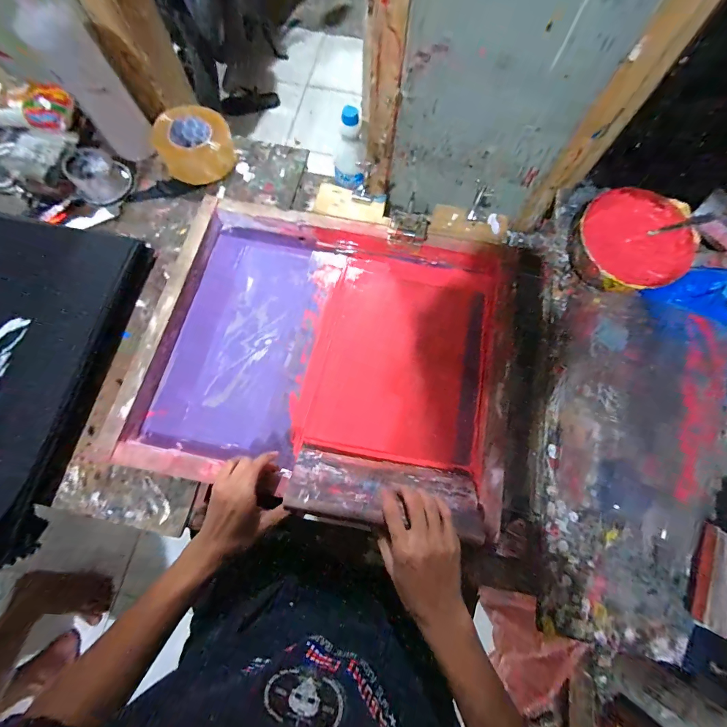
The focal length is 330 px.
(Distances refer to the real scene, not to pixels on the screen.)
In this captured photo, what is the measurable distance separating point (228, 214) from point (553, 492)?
68.3 centimetres

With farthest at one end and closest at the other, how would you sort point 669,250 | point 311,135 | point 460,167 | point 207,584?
1. point 311,135
2. point 460,167
3. point 669,250
4. point 207,584

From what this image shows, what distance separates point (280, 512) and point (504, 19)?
706 mm

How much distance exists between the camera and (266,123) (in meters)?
1.399

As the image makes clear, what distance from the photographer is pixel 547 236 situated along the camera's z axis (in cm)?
61.3

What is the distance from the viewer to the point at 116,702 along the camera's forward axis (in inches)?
12.24

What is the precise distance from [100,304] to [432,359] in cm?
54.1

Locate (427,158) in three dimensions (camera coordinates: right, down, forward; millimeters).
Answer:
(123, -392, 625)

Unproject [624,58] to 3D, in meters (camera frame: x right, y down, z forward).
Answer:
(0.348, -0.408, 0.438)

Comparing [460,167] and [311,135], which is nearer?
[460,167]

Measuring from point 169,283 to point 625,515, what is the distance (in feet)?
2.481

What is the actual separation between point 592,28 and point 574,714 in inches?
43.73

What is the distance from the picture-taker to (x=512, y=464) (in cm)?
52.2

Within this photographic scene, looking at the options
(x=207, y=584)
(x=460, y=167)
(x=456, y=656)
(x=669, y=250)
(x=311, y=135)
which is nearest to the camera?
(x=456, y=656)

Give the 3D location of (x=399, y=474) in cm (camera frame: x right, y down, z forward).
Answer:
(4.9, 14.9, 44.1)

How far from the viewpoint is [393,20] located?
0.442 meters

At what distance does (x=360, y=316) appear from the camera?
21.50 inches

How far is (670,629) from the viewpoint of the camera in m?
0.417

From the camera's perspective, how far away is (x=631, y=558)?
0.449 meters

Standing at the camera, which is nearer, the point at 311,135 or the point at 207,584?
the point at 207,584

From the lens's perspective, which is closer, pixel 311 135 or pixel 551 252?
pixel 551 252

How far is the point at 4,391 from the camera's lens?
460 mm

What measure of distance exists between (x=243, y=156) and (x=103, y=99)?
220 mm
